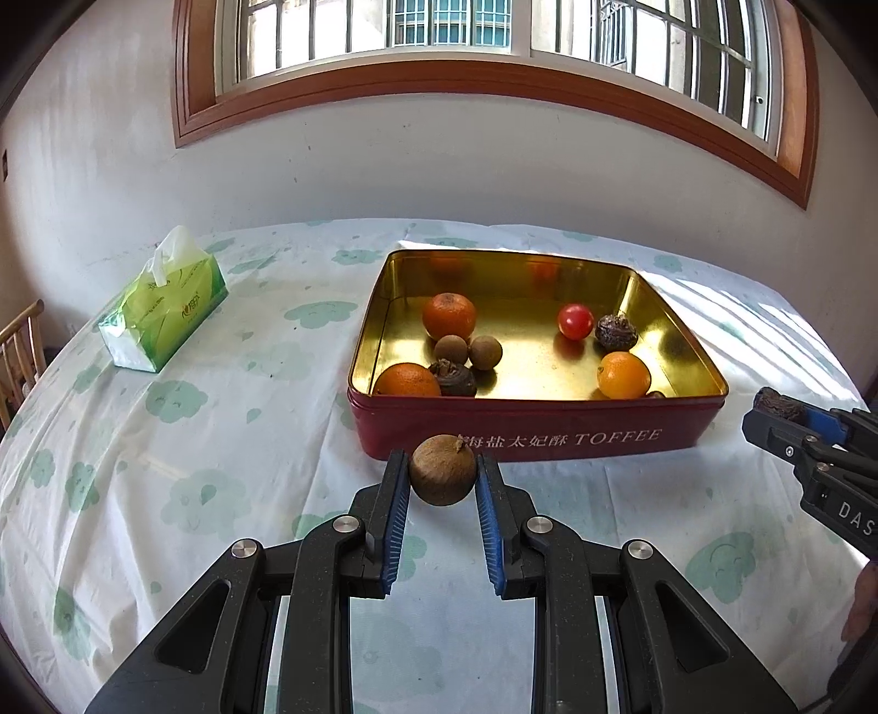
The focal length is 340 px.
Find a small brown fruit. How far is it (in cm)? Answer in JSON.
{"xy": [443, 462], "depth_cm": 11.0}
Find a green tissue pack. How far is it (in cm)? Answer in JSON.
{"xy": [178, 288], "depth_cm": 25.4}
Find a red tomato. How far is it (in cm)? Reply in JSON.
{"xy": [574, 318], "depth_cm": 25.7}
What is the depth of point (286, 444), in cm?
18.9
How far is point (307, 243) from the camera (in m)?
0.429
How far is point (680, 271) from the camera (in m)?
0.417
